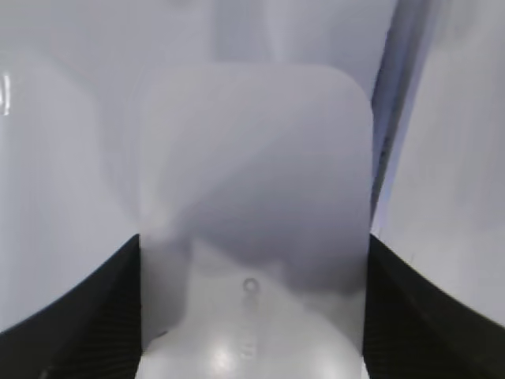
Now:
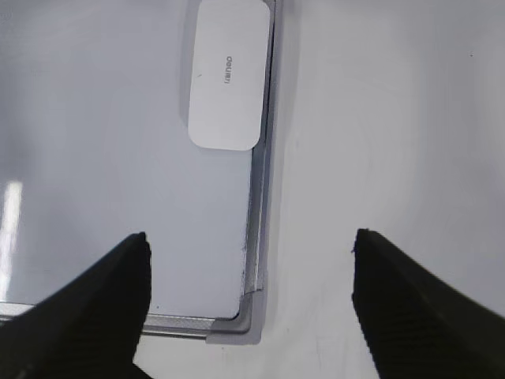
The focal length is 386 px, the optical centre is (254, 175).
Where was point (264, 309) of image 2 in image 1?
out of view
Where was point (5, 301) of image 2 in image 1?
out of view
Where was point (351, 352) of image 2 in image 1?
out of view
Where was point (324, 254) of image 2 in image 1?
out of view
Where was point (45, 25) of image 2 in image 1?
out of view
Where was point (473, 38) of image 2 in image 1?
out of view
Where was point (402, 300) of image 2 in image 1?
on the gripper
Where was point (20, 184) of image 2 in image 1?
out of view
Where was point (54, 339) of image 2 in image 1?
on the gripper
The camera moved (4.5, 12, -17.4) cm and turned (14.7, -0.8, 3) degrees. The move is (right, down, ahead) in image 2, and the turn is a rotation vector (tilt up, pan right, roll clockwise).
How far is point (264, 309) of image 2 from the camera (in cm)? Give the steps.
In image 1: out of view, so can't triangulate
Depth by eye ≈ 35.4 cm
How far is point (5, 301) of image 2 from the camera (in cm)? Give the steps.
In image 1: out of view, so can't triangulate
Depth by eye ≈ 35.2 cm
